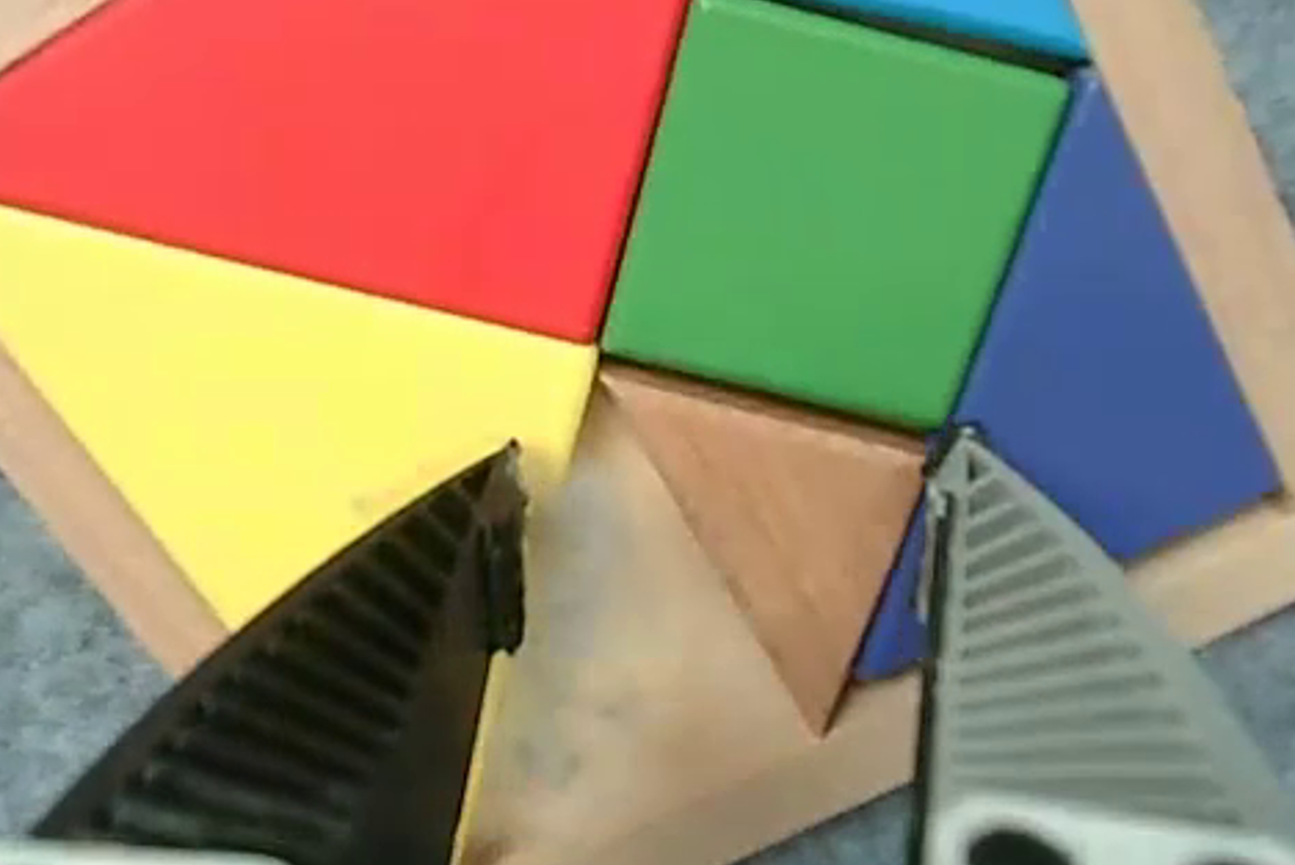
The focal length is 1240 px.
In photo terms, if a rope tied to the green square is pulled rightwards, does the green square move toward the centre or away from the centre?
A. away from the centre B. toward the centre
A
Is the pixel column number of the green square higher than that of the image's centre column?
A. yes B. no
A
